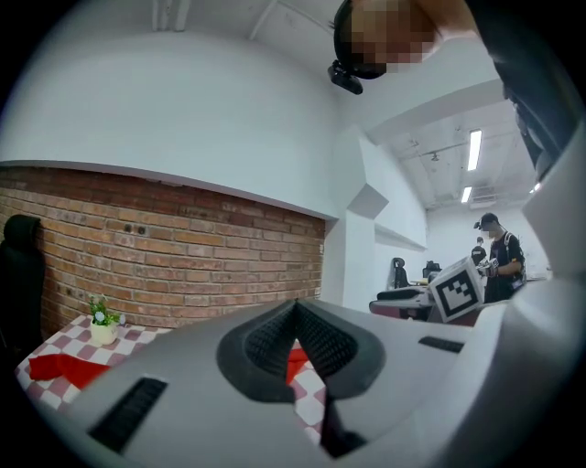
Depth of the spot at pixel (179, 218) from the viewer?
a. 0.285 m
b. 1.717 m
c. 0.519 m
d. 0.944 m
c
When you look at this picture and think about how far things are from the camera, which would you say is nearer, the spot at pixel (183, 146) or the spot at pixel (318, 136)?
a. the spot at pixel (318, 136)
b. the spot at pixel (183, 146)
b
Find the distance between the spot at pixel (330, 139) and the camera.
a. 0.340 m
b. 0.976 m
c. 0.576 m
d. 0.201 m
b
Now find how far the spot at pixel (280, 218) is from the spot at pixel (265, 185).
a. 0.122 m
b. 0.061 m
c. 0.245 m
c
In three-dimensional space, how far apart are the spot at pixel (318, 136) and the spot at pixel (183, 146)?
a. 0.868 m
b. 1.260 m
a
